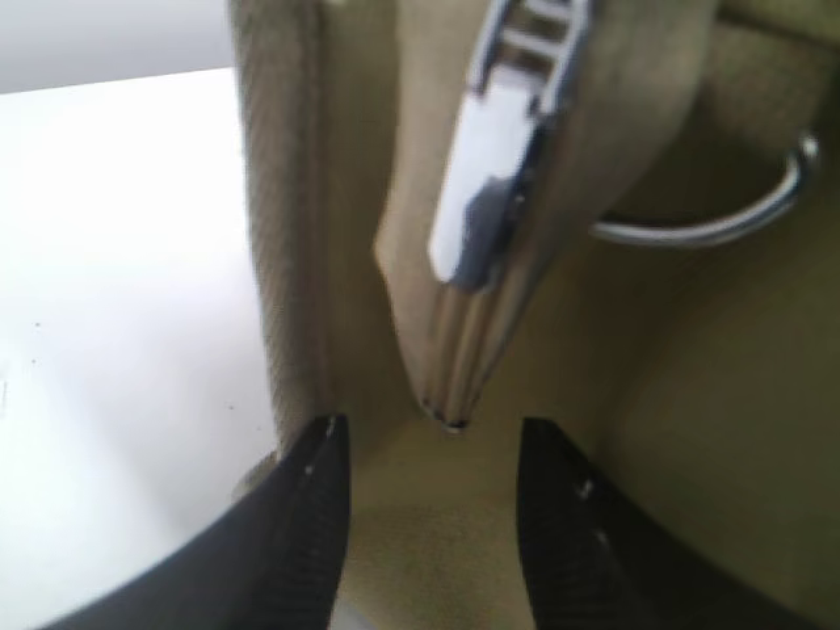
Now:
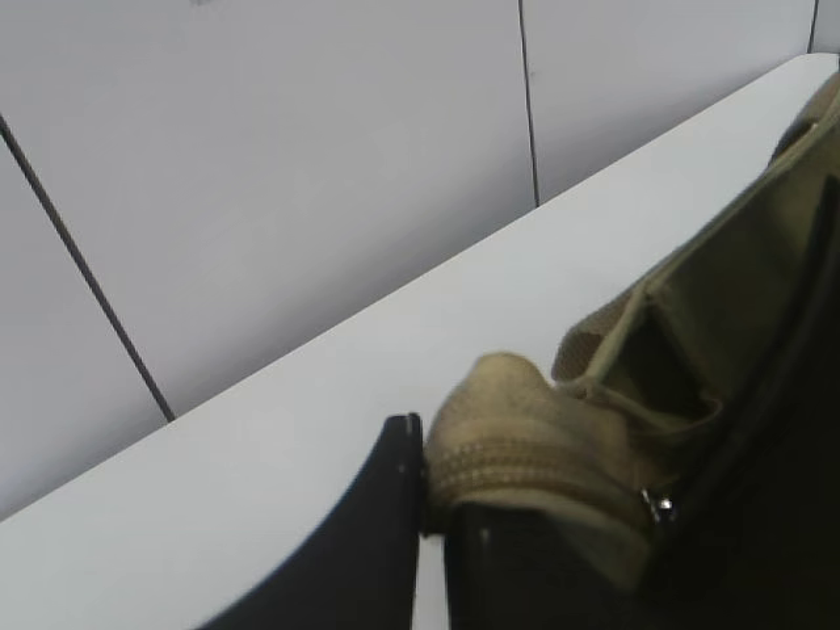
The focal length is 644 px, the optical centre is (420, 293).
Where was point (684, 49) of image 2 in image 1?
out of view
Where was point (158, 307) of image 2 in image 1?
out of view
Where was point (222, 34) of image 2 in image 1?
out of view
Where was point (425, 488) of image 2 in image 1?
on the gripper
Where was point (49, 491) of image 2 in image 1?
out of view
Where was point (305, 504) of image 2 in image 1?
out of view
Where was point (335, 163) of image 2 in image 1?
out of view
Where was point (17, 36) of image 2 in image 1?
out of view
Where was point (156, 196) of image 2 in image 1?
out of view
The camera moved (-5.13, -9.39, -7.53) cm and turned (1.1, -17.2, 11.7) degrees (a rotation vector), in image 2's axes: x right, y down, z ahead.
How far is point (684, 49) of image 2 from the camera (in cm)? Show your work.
Match in image 1: out of view, so can't triangulate
Depth by eye ≈ 67.3 cm
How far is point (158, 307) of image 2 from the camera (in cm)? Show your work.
Match in image 1: out of view, so can't triangulate
Depth by eye ≈ 42.7 cm
